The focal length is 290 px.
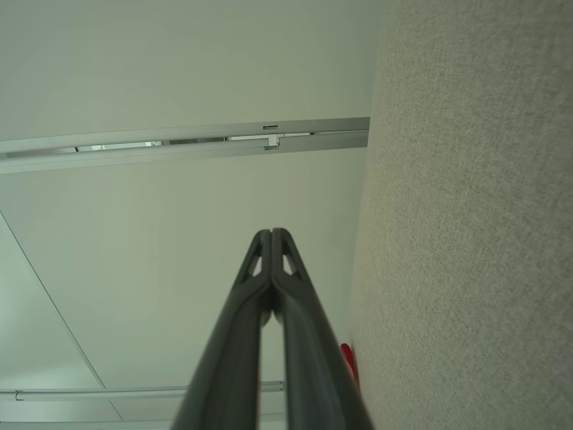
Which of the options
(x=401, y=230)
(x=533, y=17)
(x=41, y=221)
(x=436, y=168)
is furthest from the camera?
(x=41, y=221)

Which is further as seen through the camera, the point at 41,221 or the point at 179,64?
the point at 41,221

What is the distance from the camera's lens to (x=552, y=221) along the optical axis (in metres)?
0.13

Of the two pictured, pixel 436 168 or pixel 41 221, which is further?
pixel 41 221

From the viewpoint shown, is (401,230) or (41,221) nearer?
(401,230)

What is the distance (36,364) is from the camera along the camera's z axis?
2.913ft

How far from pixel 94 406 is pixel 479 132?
1387mm

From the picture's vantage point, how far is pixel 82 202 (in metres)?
0.65

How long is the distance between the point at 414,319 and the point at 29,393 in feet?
4.44

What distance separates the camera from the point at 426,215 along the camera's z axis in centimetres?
22.7

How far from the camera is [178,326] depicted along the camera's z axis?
0.87 m

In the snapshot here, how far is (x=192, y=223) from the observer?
27.97 inches

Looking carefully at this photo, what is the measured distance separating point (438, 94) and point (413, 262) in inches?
5.02

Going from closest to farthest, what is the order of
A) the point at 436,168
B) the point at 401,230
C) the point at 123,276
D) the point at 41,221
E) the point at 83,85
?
the point at 436,168 < the point at 401,230 < the point at 83,85 < the point at 41,221 < the point at 123,276

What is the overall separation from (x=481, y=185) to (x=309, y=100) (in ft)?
1.63

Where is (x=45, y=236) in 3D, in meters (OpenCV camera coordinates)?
(-0.605, 0.054, 0.681)

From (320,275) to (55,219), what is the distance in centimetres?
69.5

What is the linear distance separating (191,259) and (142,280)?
15.9cm

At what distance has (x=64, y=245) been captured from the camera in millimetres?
700

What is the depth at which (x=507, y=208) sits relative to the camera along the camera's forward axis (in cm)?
15.5

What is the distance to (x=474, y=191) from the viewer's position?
0.580 feet

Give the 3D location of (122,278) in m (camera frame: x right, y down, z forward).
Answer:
(-0.448, 0.174, 0.766)

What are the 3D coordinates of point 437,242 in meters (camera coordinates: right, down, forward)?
(0.106, 0.019, 0.215)
